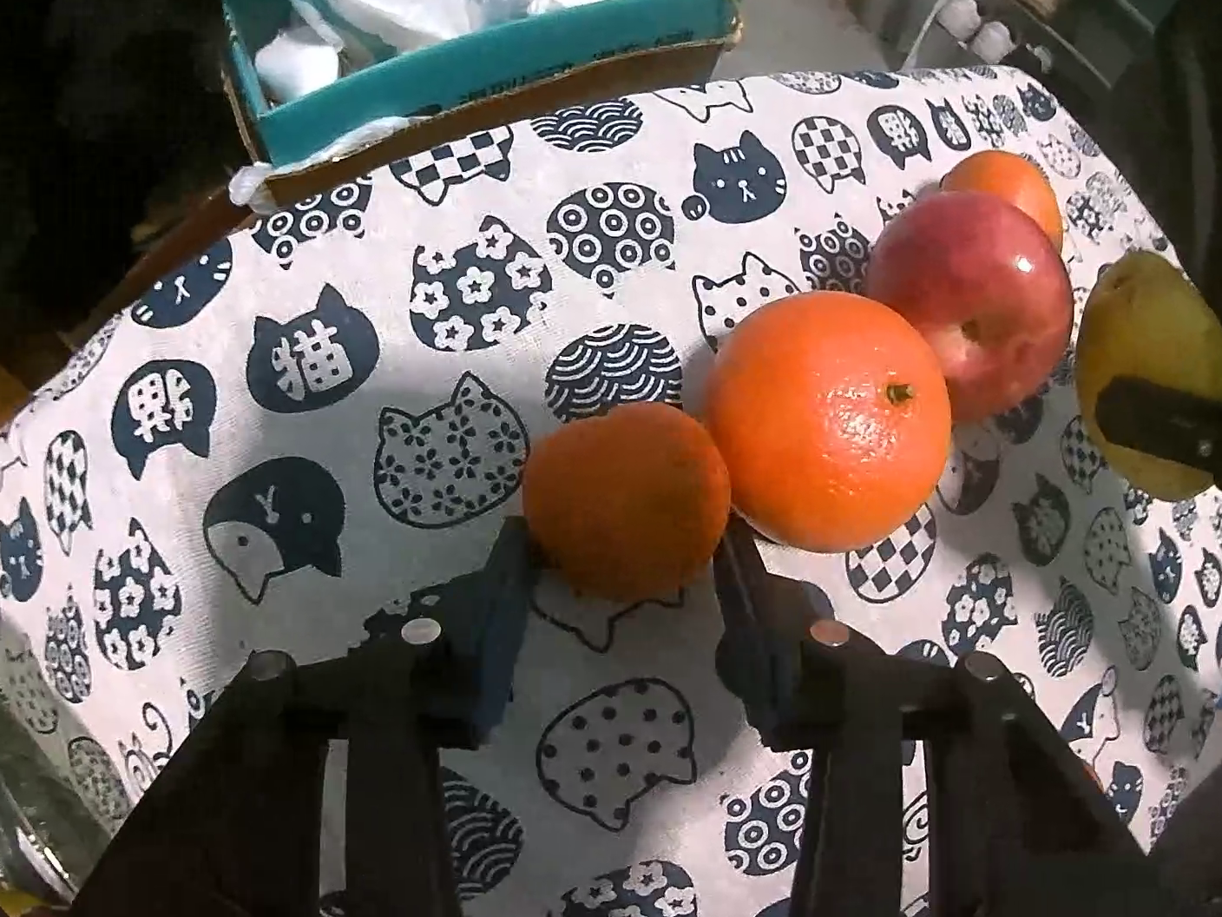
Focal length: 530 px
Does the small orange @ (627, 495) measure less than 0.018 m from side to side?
no
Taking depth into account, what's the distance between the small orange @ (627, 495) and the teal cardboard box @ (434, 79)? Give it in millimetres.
I'd say 254 mm.
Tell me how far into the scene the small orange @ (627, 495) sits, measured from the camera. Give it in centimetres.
It's roughly 10 cm from the lens.
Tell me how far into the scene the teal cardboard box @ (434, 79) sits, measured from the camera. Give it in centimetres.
The camera is 24 cm from the teal cardboard box @ (434, 79).
